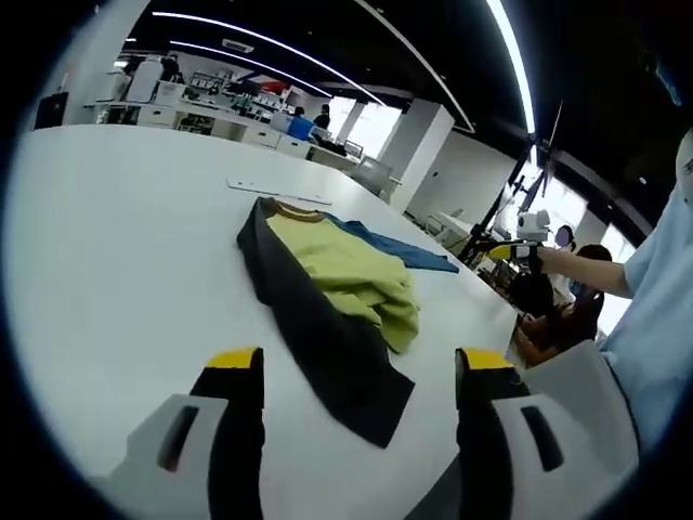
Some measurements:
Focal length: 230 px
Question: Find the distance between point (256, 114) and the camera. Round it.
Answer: 178in

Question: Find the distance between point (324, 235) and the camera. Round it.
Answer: 16in

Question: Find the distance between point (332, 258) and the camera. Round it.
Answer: 14in

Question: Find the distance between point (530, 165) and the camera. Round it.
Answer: 136in

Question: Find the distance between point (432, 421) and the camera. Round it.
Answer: 7in

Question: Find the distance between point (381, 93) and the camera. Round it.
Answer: 176in

